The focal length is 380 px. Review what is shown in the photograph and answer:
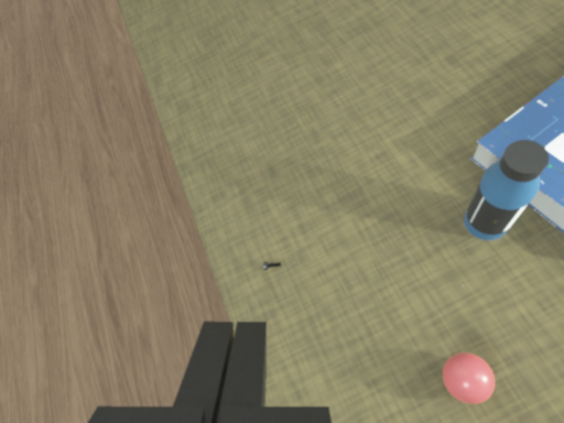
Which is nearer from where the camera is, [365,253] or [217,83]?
[365,253]

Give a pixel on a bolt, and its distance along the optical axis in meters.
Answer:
(271, 264), 0.425 meters

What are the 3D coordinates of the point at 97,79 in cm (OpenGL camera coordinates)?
(-83.9, 59.8, -175.0)

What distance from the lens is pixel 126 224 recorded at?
1374 millimetres

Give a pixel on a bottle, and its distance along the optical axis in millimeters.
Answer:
(506, 190), 309 millimeters

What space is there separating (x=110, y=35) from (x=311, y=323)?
6.434 feet

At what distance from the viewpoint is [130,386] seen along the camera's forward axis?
44.29 inches

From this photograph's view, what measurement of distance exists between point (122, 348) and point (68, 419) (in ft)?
0.78

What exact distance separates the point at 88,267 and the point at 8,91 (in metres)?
1.14

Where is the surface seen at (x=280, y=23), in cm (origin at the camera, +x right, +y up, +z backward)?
(-0.3, 29.1, -59.6)

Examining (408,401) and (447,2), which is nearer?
(408,401)

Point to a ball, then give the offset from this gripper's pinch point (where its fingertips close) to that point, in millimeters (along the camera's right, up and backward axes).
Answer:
(468, 378), offset (162, -101, -216)

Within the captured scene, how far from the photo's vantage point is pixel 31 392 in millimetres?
1186

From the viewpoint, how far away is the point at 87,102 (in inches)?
66.85

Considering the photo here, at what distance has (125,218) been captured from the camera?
1.39m

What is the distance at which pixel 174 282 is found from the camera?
1.23m

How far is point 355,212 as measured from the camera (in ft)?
1.43

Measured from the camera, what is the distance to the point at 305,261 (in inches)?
16.74

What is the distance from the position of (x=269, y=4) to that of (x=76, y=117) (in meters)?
1.37

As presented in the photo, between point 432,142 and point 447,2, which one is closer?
point 432,142
